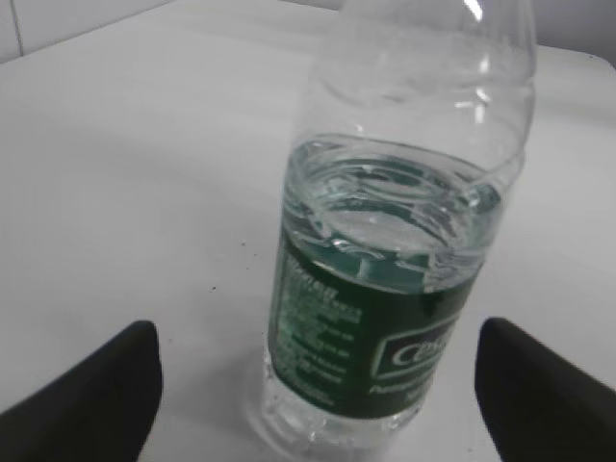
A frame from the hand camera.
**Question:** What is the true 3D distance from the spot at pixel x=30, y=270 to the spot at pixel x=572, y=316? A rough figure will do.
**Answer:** They're about 269 mm apart.

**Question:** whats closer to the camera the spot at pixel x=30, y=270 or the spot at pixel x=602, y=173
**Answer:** It's the spot at pixel x=30, y=270.

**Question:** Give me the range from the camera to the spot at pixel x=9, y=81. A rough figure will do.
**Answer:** Maybe 391 mm.

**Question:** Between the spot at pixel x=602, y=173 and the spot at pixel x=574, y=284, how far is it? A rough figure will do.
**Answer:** About 145 mm, straight-line.

